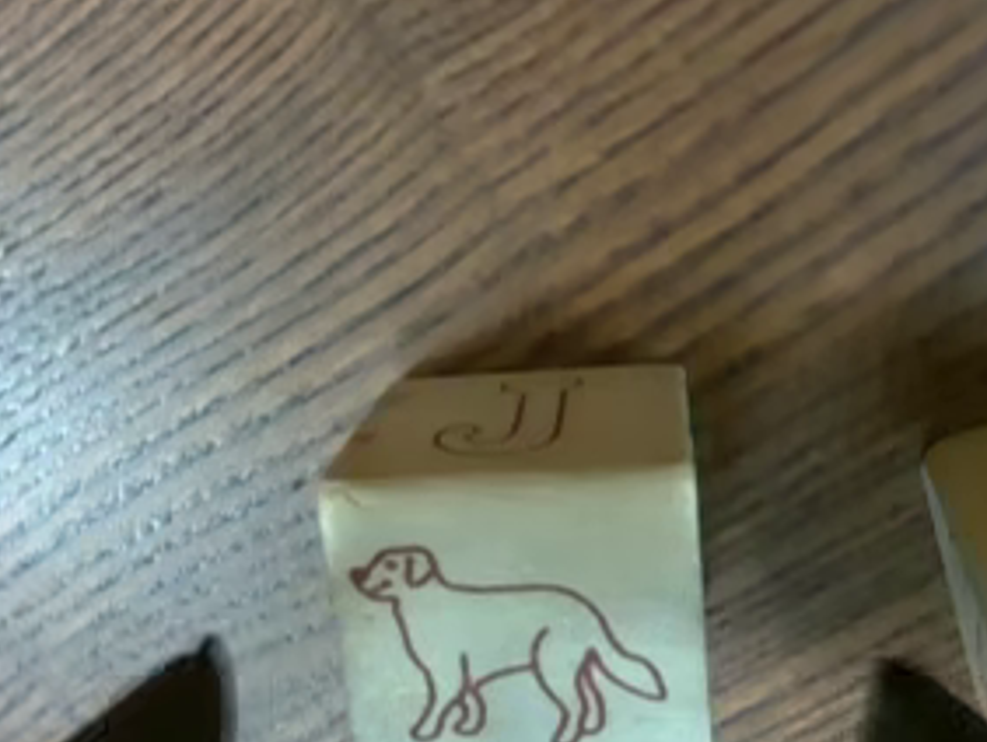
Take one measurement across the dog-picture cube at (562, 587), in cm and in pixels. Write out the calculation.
Real span ~ 2.9 cm
Endpoints: (336, 602), (703, 578)
Span in the image = sqrt((703 - 336)**2 + (602 - 578)**2) = 368 px
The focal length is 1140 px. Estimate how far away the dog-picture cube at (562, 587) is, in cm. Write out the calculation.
Distance = focal length * real span / span in the image = 1140 * 2.9 / 368 = 9.0 cm
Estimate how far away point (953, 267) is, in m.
0.110
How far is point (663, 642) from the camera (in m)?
0.089
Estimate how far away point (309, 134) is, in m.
0.113
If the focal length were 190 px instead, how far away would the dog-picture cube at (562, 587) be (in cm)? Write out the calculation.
Distance = focal length * real span / span in the image = 190 * 2.9 / 368 = 1.5 cm
